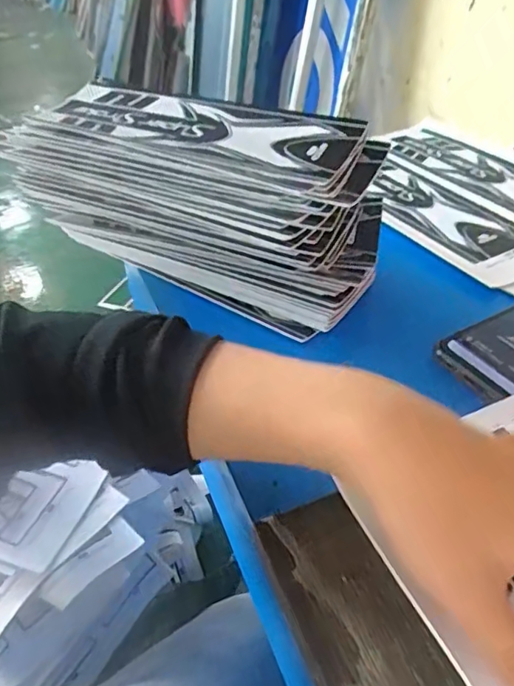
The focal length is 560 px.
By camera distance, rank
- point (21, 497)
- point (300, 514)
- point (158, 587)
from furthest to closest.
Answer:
point (158, 587)
point (21, 497)
point (300, 514)

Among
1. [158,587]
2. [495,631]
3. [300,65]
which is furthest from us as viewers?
[300,65]

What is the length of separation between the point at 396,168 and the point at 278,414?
49.6cm

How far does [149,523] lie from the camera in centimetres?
69.4

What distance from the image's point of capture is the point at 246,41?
6.310 feet

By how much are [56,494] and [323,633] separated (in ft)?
1.46

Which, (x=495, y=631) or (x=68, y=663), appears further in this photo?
(x=68, y=663)

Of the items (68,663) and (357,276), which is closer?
(357,276)

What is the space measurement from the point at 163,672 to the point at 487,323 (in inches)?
17.51

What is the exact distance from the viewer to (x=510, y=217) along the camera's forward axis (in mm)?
550

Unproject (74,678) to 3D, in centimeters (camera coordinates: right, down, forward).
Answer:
(-20.4, 37.3, 61.1)

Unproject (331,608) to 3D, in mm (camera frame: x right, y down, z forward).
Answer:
(33, 118, 246)

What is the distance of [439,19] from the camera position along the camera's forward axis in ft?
4.82

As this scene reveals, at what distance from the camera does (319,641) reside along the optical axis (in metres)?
0.24

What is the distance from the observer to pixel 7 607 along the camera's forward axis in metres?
0.52

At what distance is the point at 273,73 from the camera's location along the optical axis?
2.15 metres

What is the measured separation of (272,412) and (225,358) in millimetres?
37

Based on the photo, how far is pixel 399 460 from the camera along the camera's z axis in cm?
21.9

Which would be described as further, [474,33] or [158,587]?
[474,33]

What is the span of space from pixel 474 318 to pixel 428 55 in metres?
1.37

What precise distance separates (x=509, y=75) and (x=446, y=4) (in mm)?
359

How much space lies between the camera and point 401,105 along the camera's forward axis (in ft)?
5.43

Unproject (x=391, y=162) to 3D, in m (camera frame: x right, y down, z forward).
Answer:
(0.157, -0.210, 0.655)
